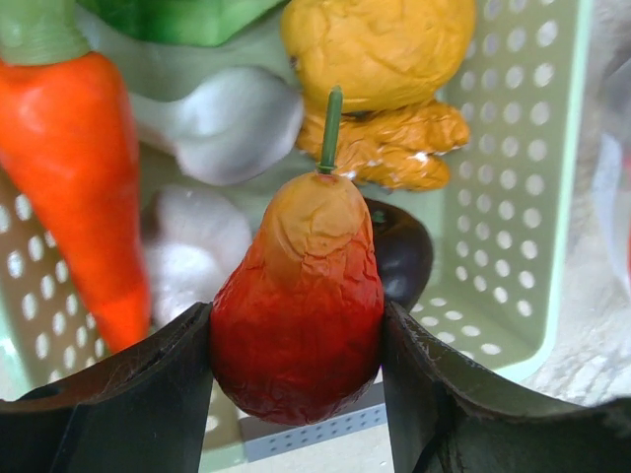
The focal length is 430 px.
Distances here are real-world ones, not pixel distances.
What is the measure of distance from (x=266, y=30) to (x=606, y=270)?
290 mm

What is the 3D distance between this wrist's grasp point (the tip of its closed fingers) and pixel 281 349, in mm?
34

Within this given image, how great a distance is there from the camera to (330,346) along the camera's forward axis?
0.115m

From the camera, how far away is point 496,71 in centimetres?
19.0

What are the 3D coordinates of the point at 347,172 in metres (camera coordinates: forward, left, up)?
(0.205, -0.015, 0.031)

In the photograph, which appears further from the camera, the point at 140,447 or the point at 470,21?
the point at 470,21

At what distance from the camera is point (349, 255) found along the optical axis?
0.118 metres

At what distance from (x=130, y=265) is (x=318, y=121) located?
0.341 ft

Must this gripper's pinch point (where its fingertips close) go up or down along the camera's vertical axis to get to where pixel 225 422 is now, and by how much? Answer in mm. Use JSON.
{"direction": "down", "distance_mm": 49}

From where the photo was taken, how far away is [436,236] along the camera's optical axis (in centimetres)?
25.4

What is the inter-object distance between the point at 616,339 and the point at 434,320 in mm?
213

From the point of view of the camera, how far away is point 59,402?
6.5cm

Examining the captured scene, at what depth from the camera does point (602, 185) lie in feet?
0.931

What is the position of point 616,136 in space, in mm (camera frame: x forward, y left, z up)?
(275, -199, 66)

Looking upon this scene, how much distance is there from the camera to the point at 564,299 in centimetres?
30.5

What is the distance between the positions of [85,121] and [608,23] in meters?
0.288

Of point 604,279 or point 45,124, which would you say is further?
point 604,279

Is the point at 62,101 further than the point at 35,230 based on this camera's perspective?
No

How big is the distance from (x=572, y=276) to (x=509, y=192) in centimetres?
14.9

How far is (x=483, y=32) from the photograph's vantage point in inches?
7.61

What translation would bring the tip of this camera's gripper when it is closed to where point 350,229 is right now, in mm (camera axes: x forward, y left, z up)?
(-29, -15, 28)

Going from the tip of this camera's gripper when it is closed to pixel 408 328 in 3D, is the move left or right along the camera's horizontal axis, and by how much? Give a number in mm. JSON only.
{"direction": "right", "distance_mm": 30}

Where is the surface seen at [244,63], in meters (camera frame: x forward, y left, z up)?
(0.197, 0.033, 0.080)

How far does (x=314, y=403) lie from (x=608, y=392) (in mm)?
354

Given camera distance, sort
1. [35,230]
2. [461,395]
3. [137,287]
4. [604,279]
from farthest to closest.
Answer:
[604,279]
[137,287]
[35,230]
[461,395]

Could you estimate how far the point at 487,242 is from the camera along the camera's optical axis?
0.709 ft

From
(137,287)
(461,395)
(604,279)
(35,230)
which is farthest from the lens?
(604,279)
